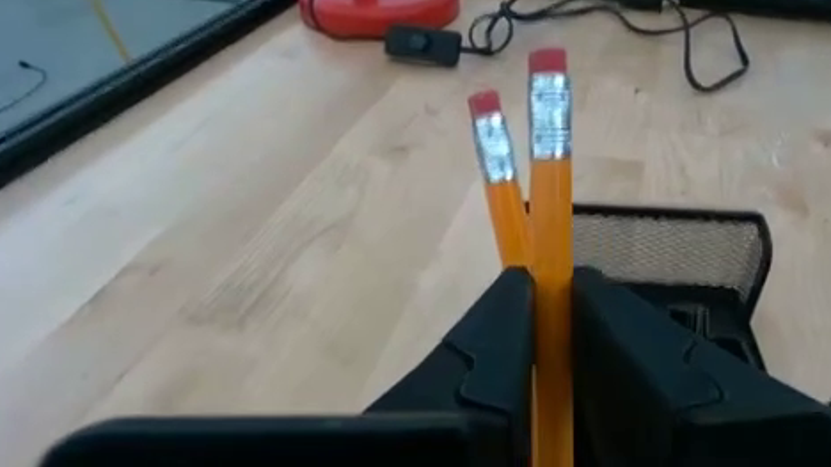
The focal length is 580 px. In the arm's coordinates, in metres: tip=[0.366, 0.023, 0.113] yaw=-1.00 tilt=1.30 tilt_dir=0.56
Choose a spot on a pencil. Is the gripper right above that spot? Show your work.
Pencil: at (546, 229)
Spot straight below the gripper: (546, 286)
Error right in the picture ≈ -0.001 m
Error up in the picture ≈ -0.002 m
Picture right, in the arm's axes = (cos(yaw), sin(yaw)) = (cos(-1.00), sin(-1.00)) = (0.540, -0.841)
Picture up, in the arm's axes = (-sin(yaw), cos(yaw)) = (0.841, 0.540)
Move = error right * picture right + error up * picture up = -0.001 * (0.540, -0.841) + (-0.002) * (0.841, 0.540) = (-0.002, 0.000) m
New position = tip + move = (0.366, 0.023) + (-0.002, 0.000) = (0.364, 0.023) m
Length of the move = sqrt((-0.002)^2 + 0.000^2) = 0.002 m
Lined up (within 0.02 m)? 0.002 < 0.02, so yes
